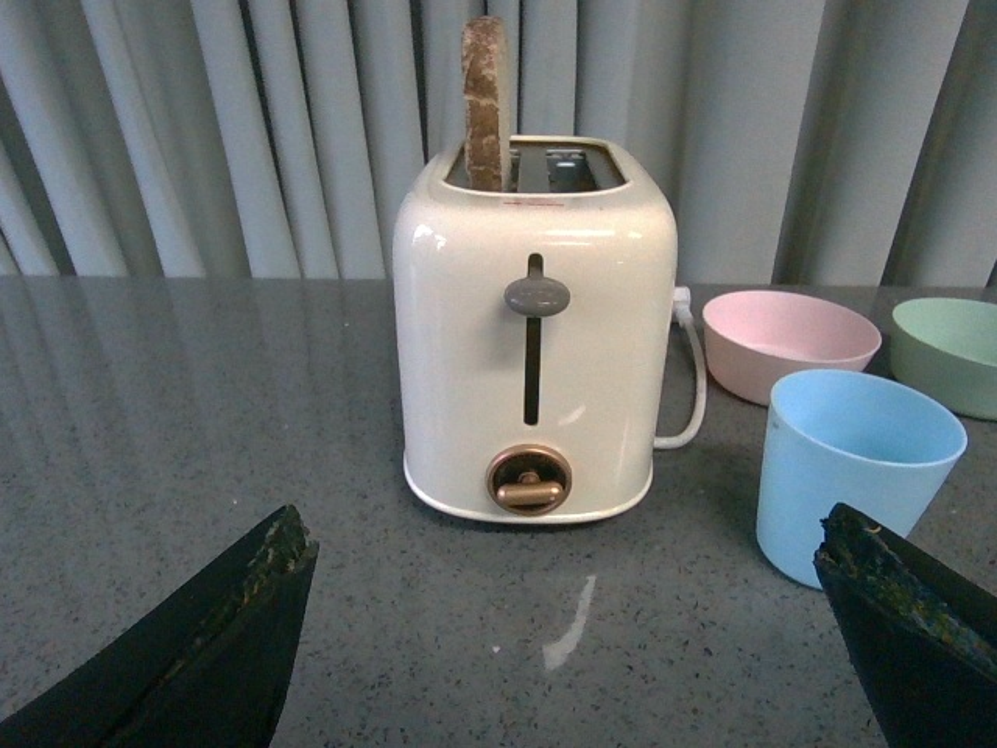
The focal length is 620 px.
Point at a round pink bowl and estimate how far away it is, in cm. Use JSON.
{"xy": [767, 335], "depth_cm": 48.5}
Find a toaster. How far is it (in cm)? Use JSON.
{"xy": [535, 289], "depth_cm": 22.5}
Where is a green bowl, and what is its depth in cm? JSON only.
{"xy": [957, 323], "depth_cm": 47.3}
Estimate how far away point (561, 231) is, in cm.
24.0
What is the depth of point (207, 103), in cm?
56.9
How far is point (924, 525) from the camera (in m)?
0.32
